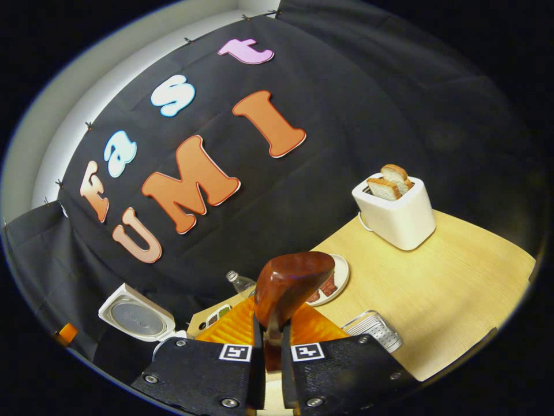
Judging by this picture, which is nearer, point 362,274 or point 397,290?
point 397,290

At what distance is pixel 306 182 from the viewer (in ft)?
2.454

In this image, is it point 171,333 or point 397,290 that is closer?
point 397,290

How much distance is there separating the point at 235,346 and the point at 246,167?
0.704 meters

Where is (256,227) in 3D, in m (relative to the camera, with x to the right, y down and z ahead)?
(-0.086, 0.092, 0.775)

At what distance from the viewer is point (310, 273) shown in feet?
0.248

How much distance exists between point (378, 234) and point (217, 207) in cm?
60.8

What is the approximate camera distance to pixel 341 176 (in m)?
0.751

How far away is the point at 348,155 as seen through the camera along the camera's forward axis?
0.728m

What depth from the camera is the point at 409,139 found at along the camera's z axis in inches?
26.67

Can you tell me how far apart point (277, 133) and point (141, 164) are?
24.54 inches

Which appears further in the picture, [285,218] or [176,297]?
[176,297]

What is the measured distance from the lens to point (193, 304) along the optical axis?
0.959 metres

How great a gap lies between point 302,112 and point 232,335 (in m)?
0.806

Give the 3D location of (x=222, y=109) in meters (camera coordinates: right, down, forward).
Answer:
(-0.218, -0.459, 0.642)

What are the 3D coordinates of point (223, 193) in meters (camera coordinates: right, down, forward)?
(-0.214, -0.065, 0.719)

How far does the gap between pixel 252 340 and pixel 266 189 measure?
2.258ft

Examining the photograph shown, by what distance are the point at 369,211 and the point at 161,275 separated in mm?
1075

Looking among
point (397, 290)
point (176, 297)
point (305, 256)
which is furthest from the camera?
point (176, 297)

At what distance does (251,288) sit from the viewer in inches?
18.01

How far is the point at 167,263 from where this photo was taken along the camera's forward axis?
0.809m

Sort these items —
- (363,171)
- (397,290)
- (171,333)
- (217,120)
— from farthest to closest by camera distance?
1. (363,171)
2. (217,120)
3. (171,333)
4. (397,290)

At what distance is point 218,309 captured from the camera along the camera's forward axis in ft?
2.337
